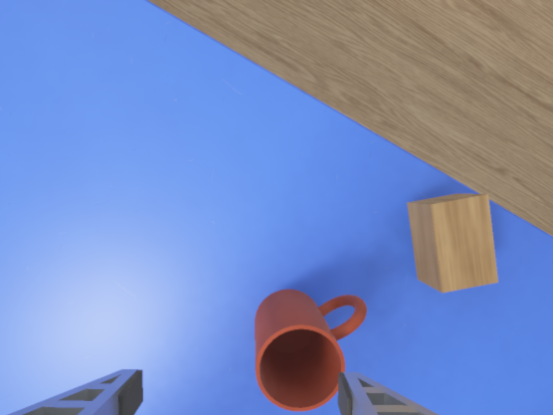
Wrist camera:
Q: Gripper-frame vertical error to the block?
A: Up 1.7 centimetres.
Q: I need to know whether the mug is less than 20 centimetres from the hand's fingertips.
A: Nope.
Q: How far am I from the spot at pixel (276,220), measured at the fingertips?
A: 29.4 centimetres.
